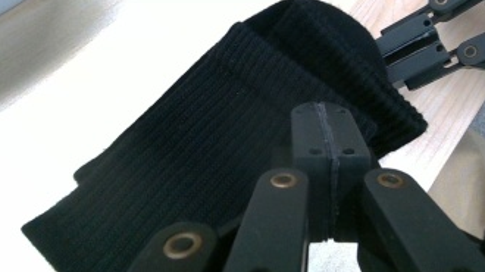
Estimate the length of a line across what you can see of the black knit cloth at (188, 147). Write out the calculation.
True span ≈ 14.2 cm
Edge pixels: (24, 227), (379, 55)
Span in pixels = √((379 − 24)² + (227 − 55)²) = 394 px
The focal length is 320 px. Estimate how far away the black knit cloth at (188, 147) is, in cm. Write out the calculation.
Depth = focal length × true span / span in pixels = 320 × 14.2 / 394 = 11.5 cm
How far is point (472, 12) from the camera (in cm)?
20.7
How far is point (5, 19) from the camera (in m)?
0.126
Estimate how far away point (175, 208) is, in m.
0.098
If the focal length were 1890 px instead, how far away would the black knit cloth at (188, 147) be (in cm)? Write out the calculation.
Depth = focal length × true span / span in pixels = 1890 × 14.2 / 394 = 68.1 cm
